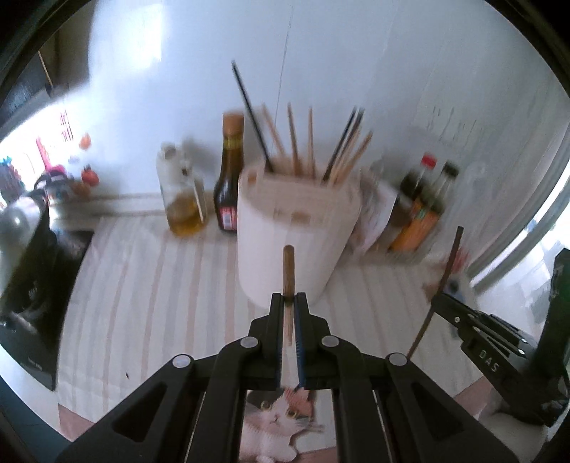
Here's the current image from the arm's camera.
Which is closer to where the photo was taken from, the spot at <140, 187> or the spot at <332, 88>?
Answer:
The spot at <332, 88>.
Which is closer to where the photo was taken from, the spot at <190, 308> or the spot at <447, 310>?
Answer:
The spot at <447, 310>.
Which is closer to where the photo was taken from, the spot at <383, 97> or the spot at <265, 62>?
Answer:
The spot at <265, 62>.
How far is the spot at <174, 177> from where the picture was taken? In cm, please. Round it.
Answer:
30 cm.
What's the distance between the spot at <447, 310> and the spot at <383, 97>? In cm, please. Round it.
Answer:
34 cm.
